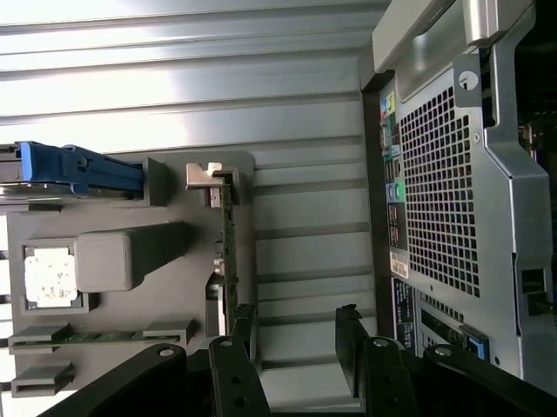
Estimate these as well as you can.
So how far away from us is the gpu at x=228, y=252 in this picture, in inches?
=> 9.3 inches.
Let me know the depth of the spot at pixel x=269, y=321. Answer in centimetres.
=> 30.9 centimetres.
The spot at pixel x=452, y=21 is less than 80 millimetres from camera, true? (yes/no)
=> No.
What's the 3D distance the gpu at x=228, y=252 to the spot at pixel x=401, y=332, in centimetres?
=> 17.2 centimetres.
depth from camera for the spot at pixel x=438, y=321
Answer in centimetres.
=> 25.5 centimetres.
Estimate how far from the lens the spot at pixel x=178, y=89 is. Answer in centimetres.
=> 30.6 centimetres.
